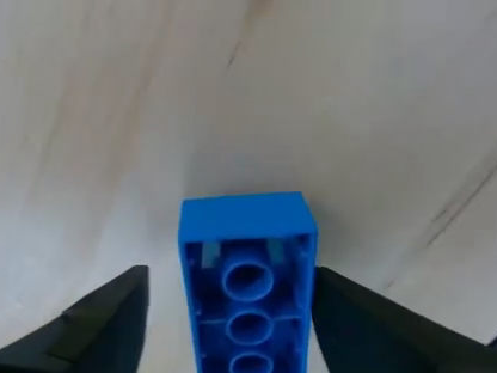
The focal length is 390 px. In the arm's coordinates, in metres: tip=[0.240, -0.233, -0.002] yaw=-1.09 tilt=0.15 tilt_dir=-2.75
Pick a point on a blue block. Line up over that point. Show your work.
Blue block: pixel (247, 298)
Going straight down, the gripper lands at: (235, 286)
Error right in the image ≈ 0.002 m
Error up in the image ≈ 0.008 m (measured in the arm's xy plane; from this camera angle, the point appears below the landing spot)
Image right, in the arm's axes = (cos(yaw), sin(yaw)) = (cos(-1.09), sin(-1.09)) = (0.462, -0.887)
Image up, in the arm's axes = (-sin(yaw), cos(yaw)) = (0.887, 0.462)
Move = error right * image right + error up * image up = 0.002 * (0.462, -0.887) + 0.008 * (0.887, 0.462) = (0.008, 0.002) m
New position = tip + move = (0.240, -0.233) + (0.008, 0.002) = (0.248, -0.231) m
Length of the move = sqrt(0.008^2 + 0.002^2) = 0.008 m
Already lined up (within 0.02 m)? 0.008 < 0.02, so yes
